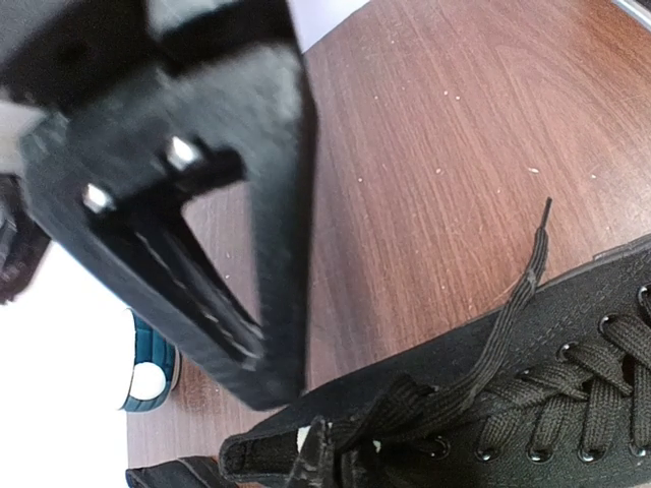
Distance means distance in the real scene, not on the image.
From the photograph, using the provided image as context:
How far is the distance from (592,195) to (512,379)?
10.3cm

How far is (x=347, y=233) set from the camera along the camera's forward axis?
22.8 cm

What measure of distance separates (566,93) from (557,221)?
3.14 inches

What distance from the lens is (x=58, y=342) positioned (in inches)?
16.36

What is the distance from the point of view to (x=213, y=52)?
0.045m

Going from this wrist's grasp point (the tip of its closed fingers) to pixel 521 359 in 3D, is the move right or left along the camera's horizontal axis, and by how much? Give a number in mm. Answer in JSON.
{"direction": "right", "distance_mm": 58}

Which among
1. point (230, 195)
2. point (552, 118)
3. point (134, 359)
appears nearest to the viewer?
point (552, 118)

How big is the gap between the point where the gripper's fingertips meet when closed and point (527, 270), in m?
0.108

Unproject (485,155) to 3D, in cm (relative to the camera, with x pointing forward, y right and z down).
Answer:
(17.5, 8.6, -5.6)

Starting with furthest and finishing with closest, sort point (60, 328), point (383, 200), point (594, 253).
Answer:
point (60, 328), point (383, 200), point (594, 253)

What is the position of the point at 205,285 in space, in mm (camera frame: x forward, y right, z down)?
(88, -35, 8)

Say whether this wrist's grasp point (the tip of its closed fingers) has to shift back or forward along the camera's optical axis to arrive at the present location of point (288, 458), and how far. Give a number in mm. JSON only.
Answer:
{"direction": "forward", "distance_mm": 27}

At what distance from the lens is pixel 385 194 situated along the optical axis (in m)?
0.216

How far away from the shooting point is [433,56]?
0.737 feet

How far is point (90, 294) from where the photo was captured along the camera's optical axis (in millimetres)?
490

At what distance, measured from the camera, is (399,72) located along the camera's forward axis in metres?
0.243

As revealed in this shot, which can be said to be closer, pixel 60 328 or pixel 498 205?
pixel 498 205

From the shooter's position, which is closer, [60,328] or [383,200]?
[383,200]

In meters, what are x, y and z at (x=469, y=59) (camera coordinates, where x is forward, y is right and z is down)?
(0.201, 0.095, -0.137)

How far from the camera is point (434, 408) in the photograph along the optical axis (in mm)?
90

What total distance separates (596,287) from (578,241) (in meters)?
0.045

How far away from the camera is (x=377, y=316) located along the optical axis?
192 millimetres

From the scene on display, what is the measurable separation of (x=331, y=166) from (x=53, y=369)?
0.520m

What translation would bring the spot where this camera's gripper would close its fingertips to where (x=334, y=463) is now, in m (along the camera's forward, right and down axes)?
(-0.021, -0.001, -0.003)

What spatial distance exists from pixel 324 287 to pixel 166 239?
0.150m

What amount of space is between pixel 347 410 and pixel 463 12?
0.953 ft

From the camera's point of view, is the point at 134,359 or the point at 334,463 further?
the point at 134,359
